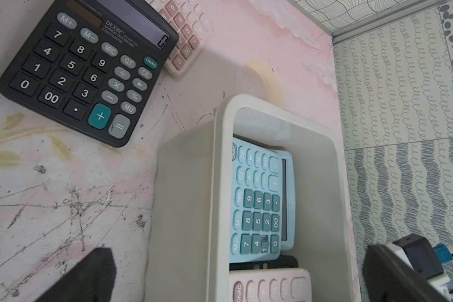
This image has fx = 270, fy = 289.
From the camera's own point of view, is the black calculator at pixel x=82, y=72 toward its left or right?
left
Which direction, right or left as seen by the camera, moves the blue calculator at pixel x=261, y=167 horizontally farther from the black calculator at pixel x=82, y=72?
right
